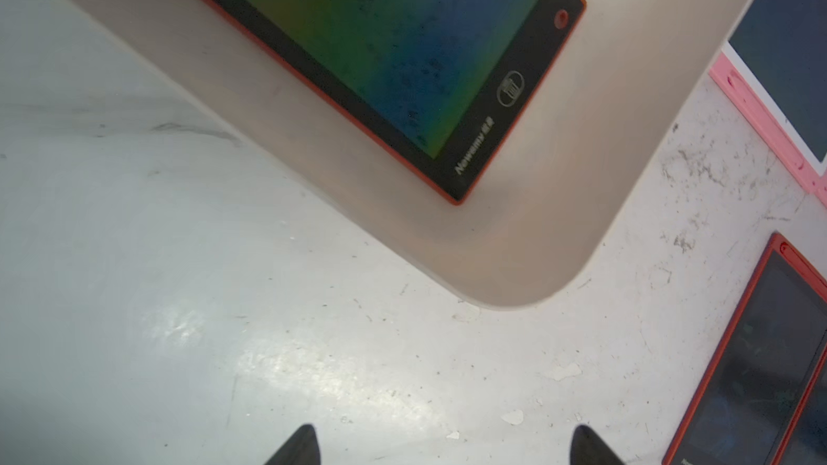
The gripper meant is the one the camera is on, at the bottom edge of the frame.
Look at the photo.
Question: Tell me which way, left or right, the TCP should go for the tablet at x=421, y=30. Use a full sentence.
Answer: The tablet at x=421, y=30 lies to the gripper's left.

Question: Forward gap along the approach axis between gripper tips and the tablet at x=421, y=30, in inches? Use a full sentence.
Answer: In the gripper's forward direction, the gap from the tips to the tablet at x=421, y=30 measures 6.2 inches.

